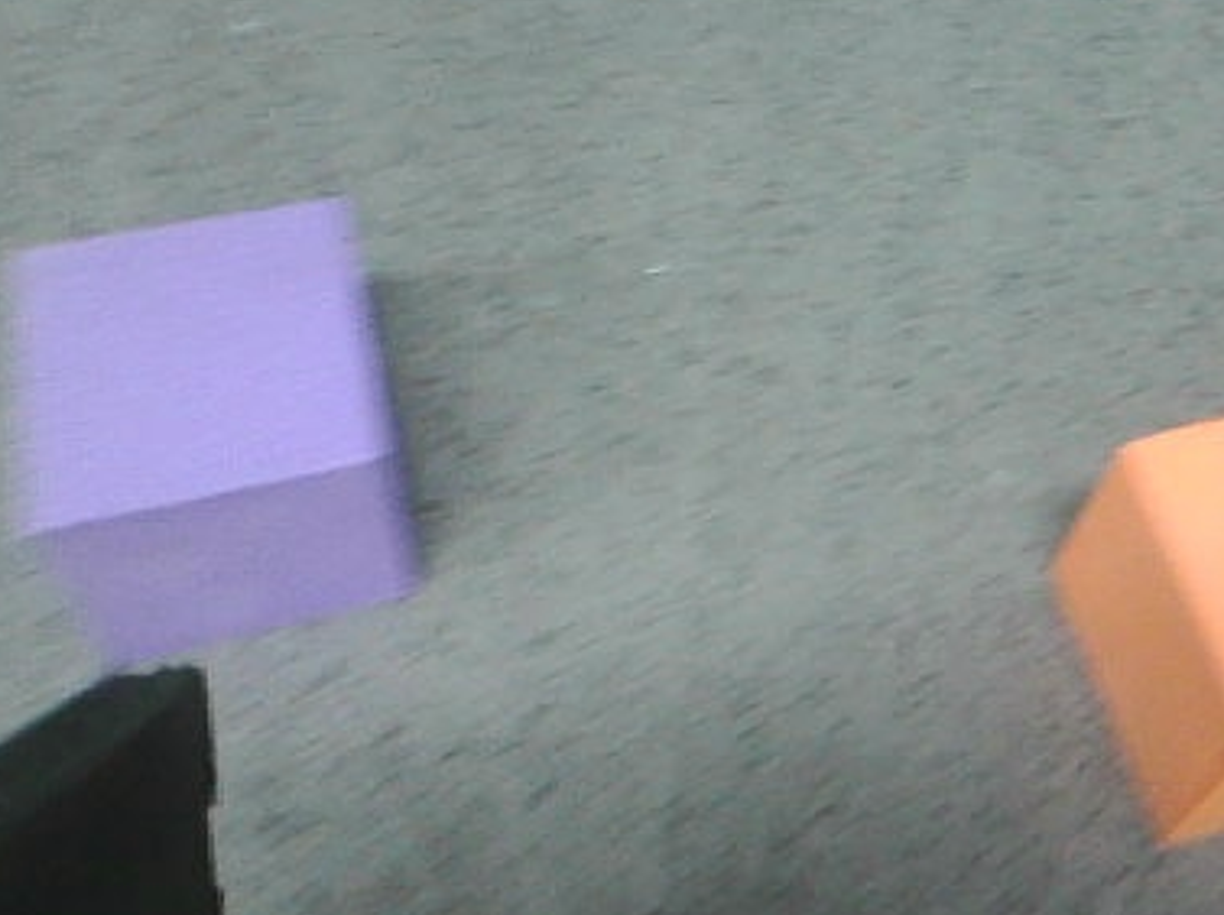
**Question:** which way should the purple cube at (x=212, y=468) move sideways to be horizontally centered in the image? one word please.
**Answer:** right

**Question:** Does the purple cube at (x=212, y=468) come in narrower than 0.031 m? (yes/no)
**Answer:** no

